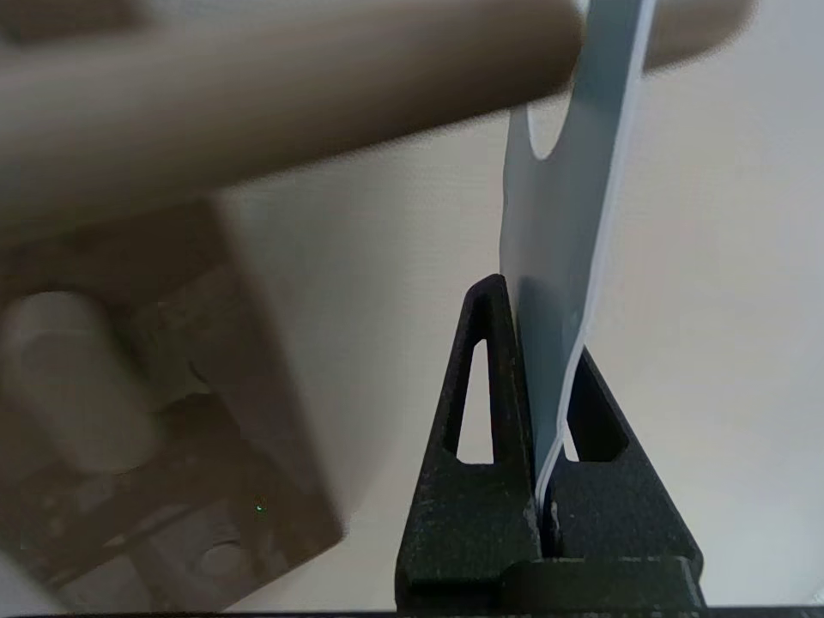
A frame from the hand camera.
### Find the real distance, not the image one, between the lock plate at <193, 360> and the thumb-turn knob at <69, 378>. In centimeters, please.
2.4

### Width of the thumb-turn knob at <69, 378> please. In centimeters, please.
2.3

